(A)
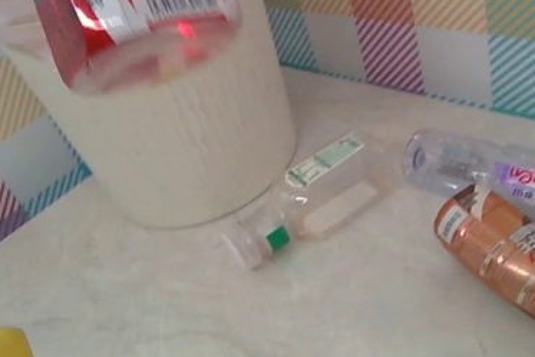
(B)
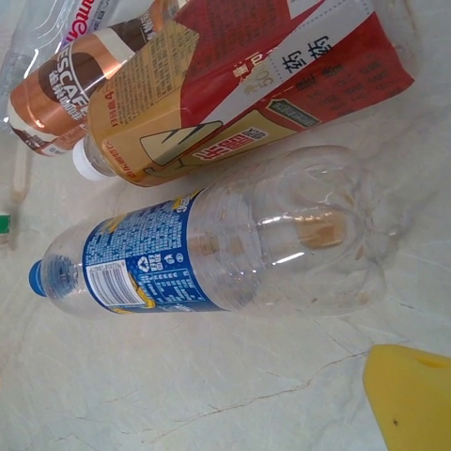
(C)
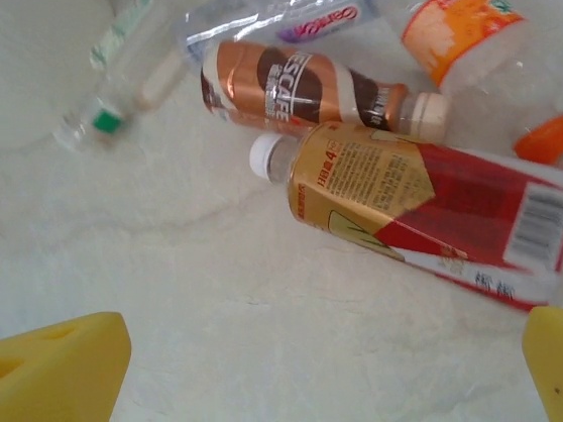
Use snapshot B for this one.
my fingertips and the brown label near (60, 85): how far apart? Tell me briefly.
19.5 cm.
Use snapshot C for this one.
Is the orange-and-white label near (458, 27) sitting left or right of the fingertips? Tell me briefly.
Right, no doubt.
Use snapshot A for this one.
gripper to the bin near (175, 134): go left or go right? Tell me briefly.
The bin near (175, 134)? left.
